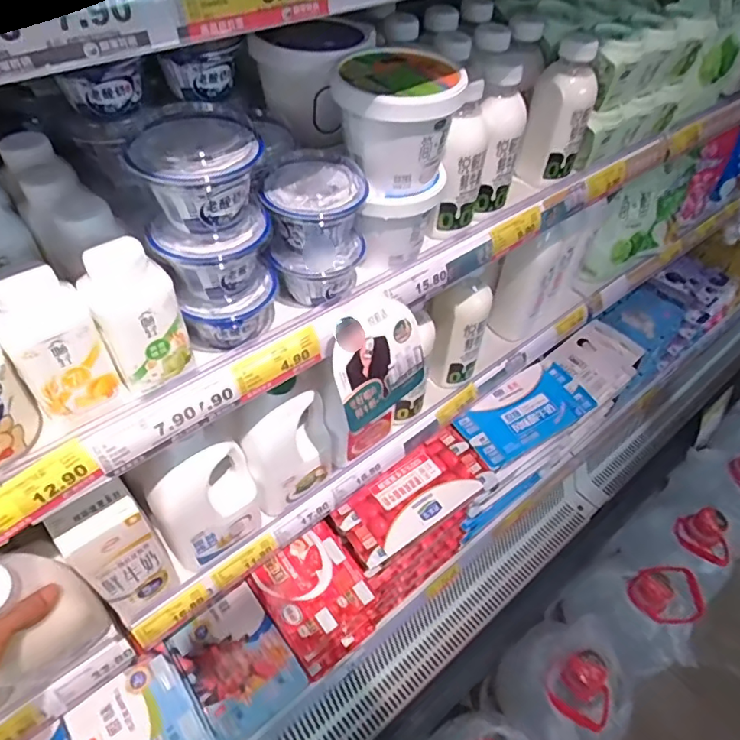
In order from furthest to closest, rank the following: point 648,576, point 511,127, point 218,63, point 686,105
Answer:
point 648,576 → point 686,105 → point 511,127 → point 218,63

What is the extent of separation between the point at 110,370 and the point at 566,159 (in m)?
0.56

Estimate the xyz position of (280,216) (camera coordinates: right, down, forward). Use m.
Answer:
(-0.074, -0.127, 0.454)

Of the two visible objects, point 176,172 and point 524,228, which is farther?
point 524,228

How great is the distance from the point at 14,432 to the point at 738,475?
4.792 feet

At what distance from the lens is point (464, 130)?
53.1cm

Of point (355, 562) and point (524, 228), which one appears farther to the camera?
point (355, 562)

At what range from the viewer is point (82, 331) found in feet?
1.27

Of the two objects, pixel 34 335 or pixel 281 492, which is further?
pixel 281 492

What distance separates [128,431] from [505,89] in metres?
0.48

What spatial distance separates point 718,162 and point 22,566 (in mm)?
1394

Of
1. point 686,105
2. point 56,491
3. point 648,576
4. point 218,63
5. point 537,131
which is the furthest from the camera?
point 648,576

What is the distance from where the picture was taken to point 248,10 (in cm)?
29.5

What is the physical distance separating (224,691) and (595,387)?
2.705 ft

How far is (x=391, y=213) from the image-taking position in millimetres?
513

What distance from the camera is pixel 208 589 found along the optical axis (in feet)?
2.25

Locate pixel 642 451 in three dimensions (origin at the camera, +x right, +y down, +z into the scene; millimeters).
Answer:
(665, 199, 1337)

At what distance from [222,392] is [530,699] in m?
0.98

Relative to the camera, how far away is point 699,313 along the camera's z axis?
1.32 m

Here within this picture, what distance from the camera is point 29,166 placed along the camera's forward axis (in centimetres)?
46.1

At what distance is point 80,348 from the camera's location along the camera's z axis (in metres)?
0.39

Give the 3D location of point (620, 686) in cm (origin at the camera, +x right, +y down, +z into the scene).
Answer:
(46.6, 59.0, 101.9)

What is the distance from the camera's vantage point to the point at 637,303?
1.24m
